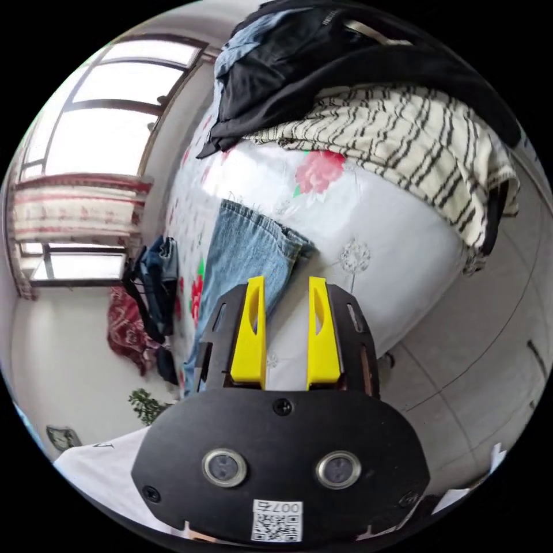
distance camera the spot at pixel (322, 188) In camera coordinates, the spot at pixel (322, 188) has a depth of 16.3cm.
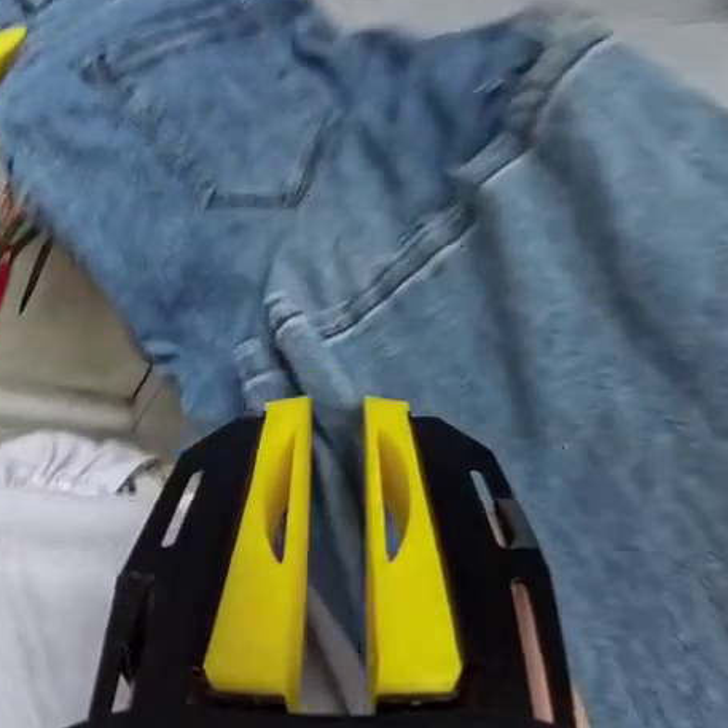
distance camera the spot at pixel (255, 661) In camera coordinates, the spot at pixel (255, 661) has a depth of 5.6cm.
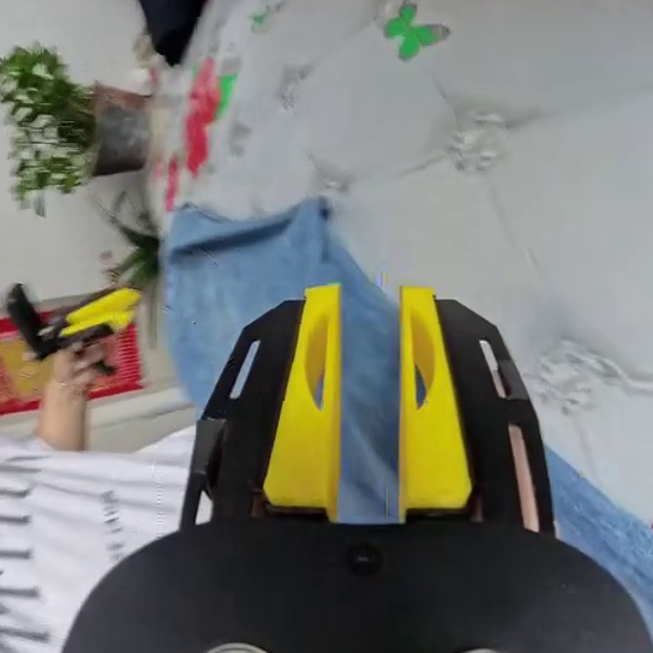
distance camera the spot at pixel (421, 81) In camera coordinates, the spot at pixel (421, 81) has a depth of 15.3cm.
